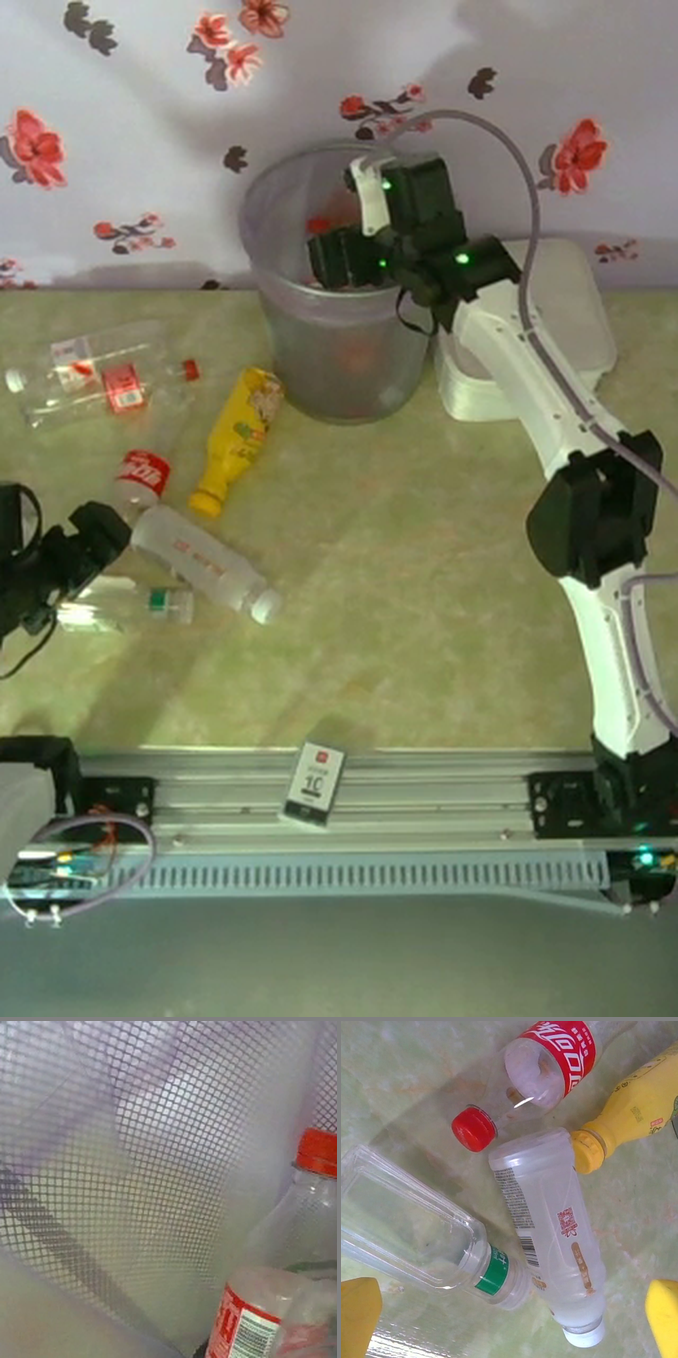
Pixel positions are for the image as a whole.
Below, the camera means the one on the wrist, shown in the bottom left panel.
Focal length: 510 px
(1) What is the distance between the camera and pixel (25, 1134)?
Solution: 17.7 centimetres.
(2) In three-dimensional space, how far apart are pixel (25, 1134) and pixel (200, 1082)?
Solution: 6.9 centimetres.
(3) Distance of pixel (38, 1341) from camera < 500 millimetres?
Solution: Yes.
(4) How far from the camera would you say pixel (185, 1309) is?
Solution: 29.9 centimetres.
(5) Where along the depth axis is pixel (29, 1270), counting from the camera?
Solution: 19.6 centimetres.
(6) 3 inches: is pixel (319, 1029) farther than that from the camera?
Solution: Yes.
